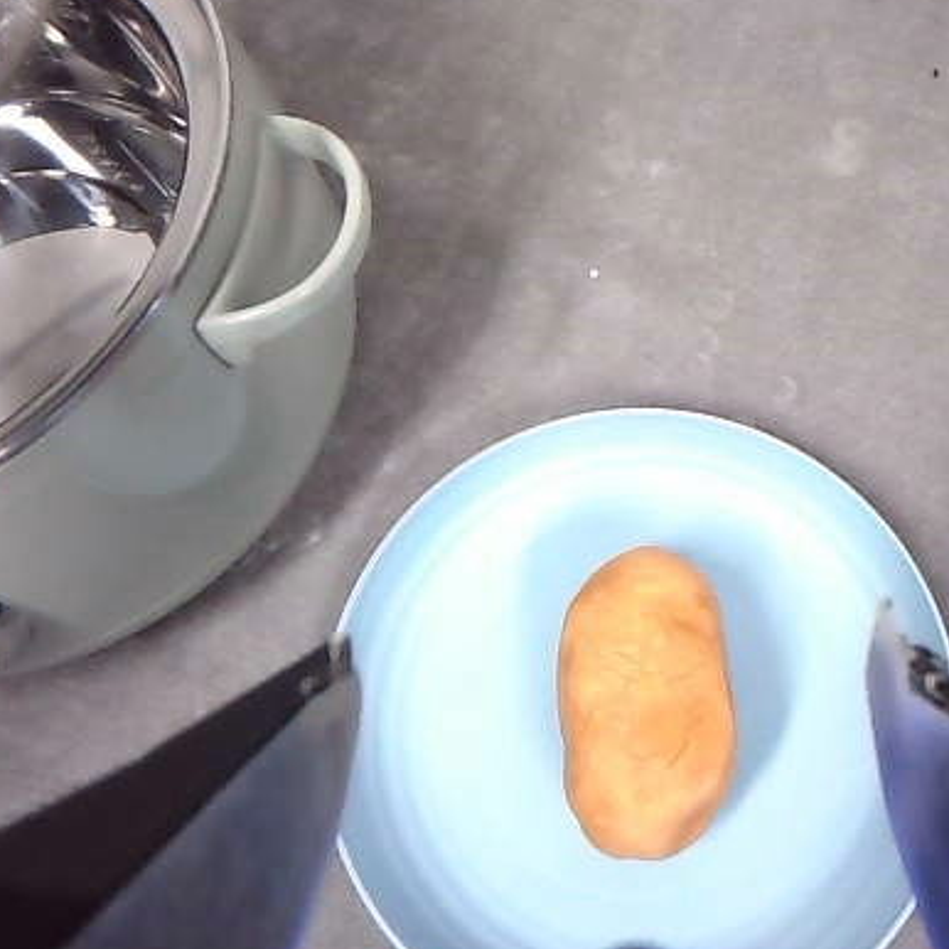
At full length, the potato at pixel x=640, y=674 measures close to 3.5 inches.
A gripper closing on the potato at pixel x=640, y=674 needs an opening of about 1.9 inches.
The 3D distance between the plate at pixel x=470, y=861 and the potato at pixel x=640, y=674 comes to 3.5 inches.
